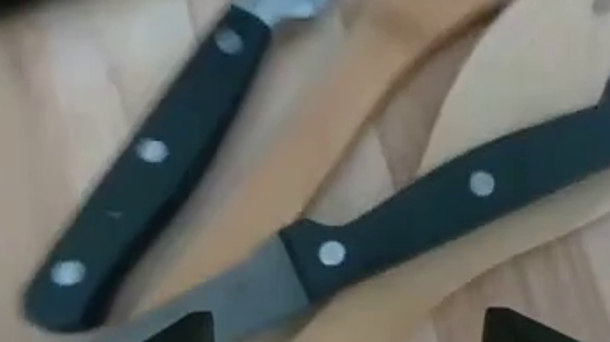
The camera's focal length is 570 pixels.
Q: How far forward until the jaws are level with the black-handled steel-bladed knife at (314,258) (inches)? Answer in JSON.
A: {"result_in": 1.5}
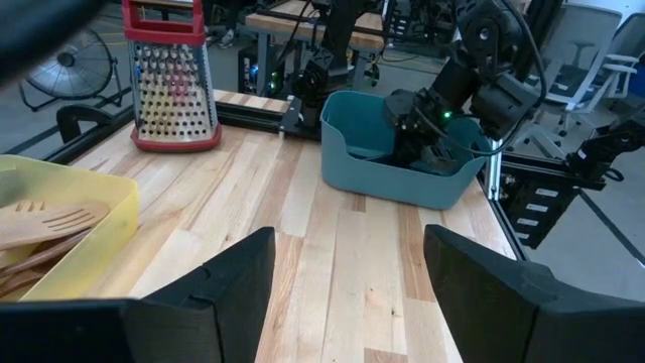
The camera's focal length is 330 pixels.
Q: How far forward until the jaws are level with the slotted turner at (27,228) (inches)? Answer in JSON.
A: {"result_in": 9.0}
